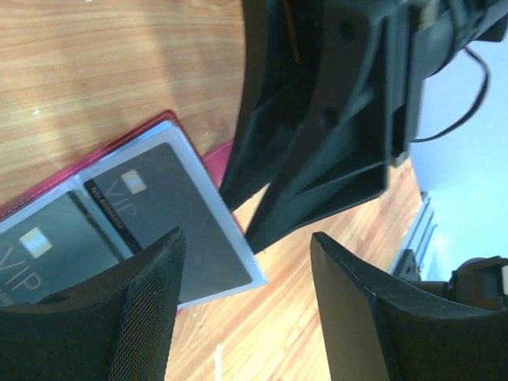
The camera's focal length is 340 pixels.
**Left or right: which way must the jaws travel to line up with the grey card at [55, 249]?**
Left

